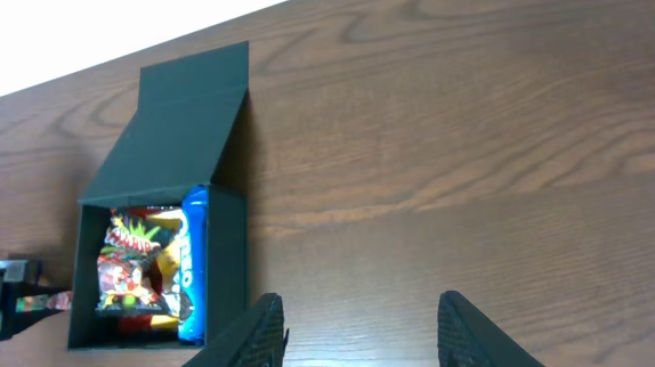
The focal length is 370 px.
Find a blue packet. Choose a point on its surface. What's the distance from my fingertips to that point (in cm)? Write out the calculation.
Where the fingertips would meet: pixel (355, 319), depth: about 9.5 cm
Blue packet: pixel (193, 316), depth: about 40.7 cm
Forward = object depth - fingertip depth = 40.7 - 9.5 = 31.2 cm
Right of the fingertips: about -18.0 cm
Down from the fingertips: about 11.2 cm
Straight-line distance = sqrt(forward^2 + right^2 + down^2) = sqrt(31.2^2 + (-18.0)^2 + 11.2^2) = 37.7 cm
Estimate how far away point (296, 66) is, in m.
0.529
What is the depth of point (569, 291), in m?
0.377
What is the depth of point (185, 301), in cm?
41.2
